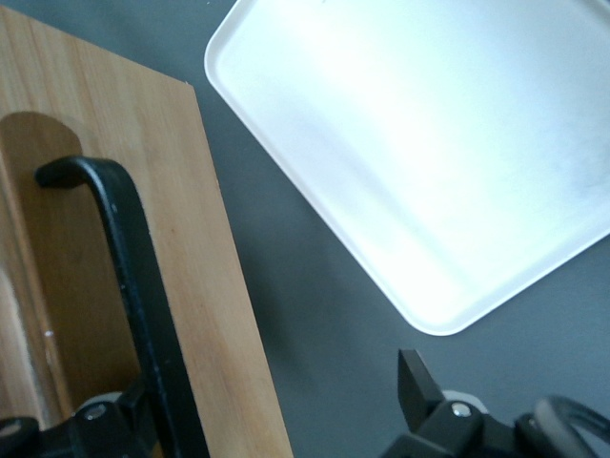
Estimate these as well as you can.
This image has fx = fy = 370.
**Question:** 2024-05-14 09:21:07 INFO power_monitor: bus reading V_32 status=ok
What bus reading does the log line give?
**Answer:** V_32

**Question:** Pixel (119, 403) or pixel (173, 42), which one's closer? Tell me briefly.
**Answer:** Pixel (119, 403) is nearer the lens.

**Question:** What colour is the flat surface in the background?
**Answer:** Dark grey

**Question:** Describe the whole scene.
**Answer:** A light wooden object with a black bar handle is on the left, and a shiny white tray with rounded corners is at the upper right. Both are over a plain grey surface. Black mechanical parts with screws, probably the gripper's, show along the bottom edge.

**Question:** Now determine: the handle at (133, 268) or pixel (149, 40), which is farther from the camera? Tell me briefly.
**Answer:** Pixel (149, 40) sits farther back.

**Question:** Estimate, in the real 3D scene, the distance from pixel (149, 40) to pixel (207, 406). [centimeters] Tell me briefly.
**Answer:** The distance is about 43.3 centimeters.

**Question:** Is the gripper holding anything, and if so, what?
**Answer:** Nothing that can be seen

